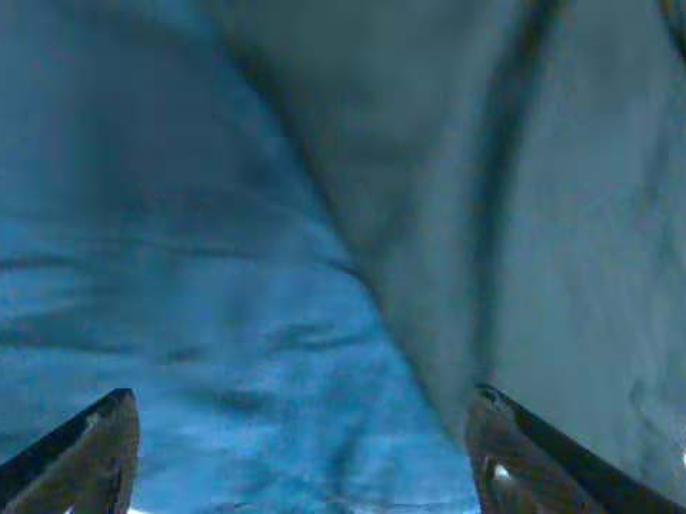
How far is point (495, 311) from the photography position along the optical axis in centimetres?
22.6

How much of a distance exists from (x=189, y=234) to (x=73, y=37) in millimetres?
83

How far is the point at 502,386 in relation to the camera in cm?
22.7

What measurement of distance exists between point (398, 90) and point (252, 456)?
0.536 ft

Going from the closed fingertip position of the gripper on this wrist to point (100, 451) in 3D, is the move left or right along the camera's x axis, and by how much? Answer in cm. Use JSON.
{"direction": "left", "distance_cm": 3.1}

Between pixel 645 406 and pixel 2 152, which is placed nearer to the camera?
pixel 2 152

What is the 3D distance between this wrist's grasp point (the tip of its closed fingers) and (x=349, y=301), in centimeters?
11.3

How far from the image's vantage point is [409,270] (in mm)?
211

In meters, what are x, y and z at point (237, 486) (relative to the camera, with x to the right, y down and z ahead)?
(-0.043, 0.094, 0.186)

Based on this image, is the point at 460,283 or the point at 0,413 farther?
the point at 460,283

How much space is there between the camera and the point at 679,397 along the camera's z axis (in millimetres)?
260

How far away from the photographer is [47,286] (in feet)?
0.53

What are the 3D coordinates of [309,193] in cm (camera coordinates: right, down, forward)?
(-1.4, -2.7, 19.5)

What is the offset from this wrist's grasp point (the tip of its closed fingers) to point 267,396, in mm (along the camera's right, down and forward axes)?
(-22, 24, 97)

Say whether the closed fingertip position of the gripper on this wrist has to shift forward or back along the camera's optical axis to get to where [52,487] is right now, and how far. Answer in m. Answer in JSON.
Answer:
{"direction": "back", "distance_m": 0.035}

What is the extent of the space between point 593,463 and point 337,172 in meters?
0.15

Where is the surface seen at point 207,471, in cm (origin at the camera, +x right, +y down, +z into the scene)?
(-5.4, 8.6, 18.1)

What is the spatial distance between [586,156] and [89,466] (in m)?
0.24

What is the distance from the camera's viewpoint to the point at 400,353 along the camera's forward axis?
8.37 inches

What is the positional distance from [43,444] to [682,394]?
299 mm

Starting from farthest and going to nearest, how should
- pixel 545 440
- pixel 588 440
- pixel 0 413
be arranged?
pixel 588 440, pixel 0 413, pixel 545 440

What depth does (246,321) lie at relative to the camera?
190 millimetres

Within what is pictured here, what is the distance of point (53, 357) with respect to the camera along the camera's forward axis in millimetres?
162

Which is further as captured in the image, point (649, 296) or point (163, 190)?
point (649, 296)

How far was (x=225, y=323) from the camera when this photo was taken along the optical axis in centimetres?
18.7

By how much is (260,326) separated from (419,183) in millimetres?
92

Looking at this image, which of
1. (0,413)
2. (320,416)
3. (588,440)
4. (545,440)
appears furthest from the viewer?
(588,440)
